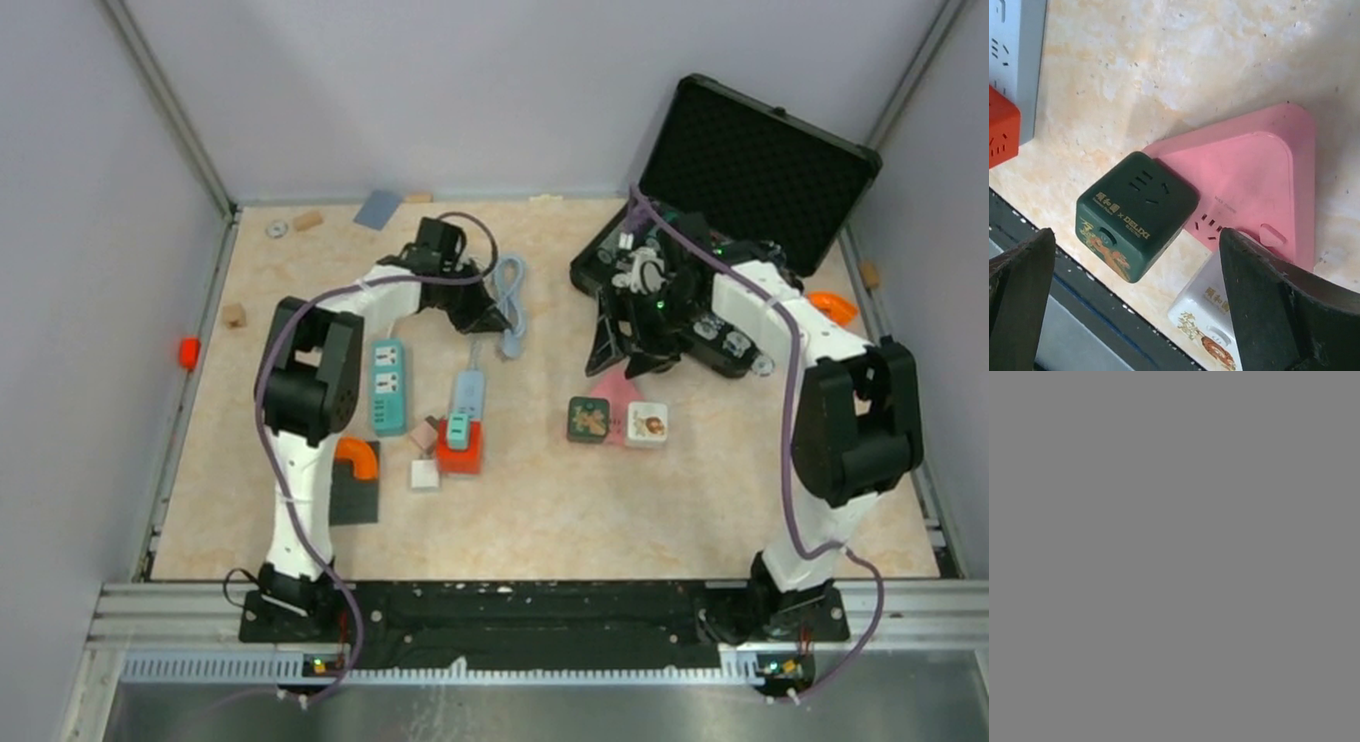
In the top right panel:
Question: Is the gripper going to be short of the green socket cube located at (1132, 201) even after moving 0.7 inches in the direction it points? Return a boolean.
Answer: True

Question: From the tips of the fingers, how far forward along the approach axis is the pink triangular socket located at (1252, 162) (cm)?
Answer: 4.1 centimeters.

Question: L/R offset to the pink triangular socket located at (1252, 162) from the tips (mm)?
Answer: Right 59 millimeters.

